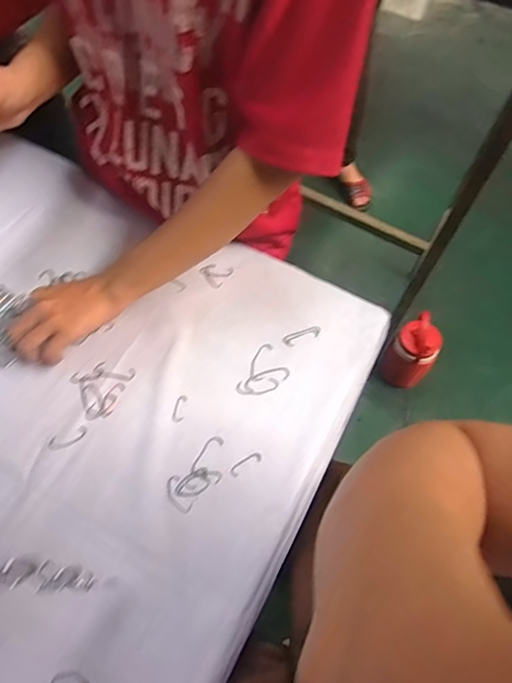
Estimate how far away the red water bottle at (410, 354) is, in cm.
134.1
